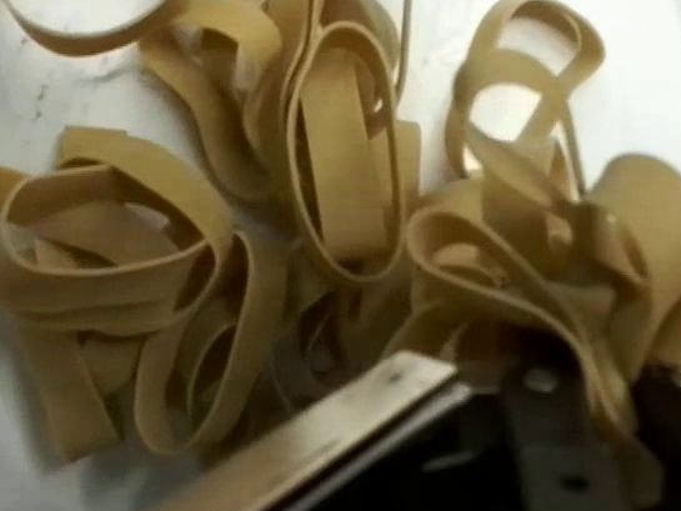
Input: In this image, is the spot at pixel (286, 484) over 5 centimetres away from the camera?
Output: Yes
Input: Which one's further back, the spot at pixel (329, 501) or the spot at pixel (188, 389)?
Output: The spot at pixel (188, 389)
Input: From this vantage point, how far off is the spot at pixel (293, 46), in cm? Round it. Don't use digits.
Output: Nineteen centimetres
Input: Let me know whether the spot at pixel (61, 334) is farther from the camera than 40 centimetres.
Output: No
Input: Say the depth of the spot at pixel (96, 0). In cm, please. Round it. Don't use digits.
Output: Twenty-one centimetres
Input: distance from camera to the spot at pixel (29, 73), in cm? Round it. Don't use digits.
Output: Twenty-one centimetres
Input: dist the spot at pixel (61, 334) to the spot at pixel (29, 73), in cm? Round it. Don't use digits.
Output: Six centimetres
